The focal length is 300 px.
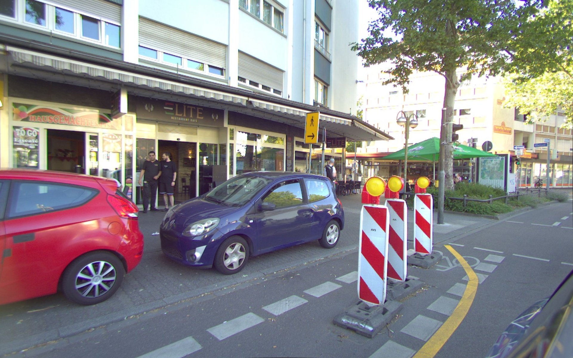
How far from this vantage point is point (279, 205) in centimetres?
575

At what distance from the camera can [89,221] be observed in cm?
327

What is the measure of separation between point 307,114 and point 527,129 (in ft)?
119

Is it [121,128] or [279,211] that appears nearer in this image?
[279,211]

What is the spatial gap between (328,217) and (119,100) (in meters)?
5.92

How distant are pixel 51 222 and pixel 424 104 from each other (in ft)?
114

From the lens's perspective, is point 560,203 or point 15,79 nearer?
point 15,79

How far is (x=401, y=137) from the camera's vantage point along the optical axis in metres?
33.0

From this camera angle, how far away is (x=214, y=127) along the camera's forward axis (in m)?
11.4

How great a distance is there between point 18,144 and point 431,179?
16.9 meters

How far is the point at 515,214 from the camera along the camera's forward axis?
10.5 metres

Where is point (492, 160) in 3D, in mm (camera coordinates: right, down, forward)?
(10991, -736, 15496)

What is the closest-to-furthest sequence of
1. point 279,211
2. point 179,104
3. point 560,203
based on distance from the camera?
1. point 279,211
2. point 179,104
3. point 560,203

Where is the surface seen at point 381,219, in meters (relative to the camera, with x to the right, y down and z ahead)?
(3.08, 1.32, 9.22)

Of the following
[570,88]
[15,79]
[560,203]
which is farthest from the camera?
[570,88]

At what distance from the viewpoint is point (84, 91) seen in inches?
315

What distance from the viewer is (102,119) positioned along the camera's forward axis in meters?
8.28

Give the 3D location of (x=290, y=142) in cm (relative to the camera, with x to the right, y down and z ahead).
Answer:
(37, -153, 1417)

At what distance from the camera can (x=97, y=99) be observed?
26.9ft

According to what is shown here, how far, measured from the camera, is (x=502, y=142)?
97.6 ft

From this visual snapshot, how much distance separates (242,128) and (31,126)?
6263mm

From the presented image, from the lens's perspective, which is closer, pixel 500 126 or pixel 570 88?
pixel 570 88

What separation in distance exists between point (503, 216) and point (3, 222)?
40.5 ft
